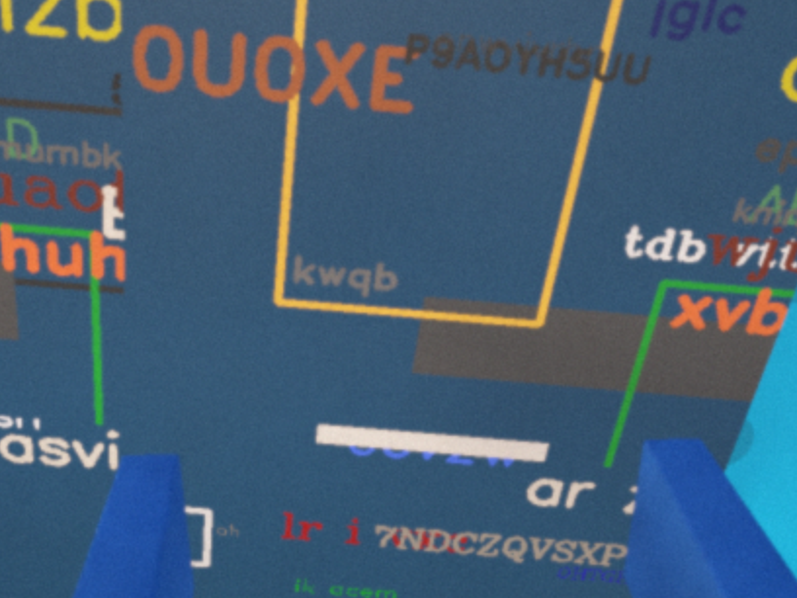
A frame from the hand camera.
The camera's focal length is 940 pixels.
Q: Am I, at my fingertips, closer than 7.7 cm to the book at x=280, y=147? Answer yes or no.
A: Yes.
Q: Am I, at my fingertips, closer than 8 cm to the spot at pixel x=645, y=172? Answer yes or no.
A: Yes.
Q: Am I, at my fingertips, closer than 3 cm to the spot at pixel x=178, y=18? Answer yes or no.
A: No.
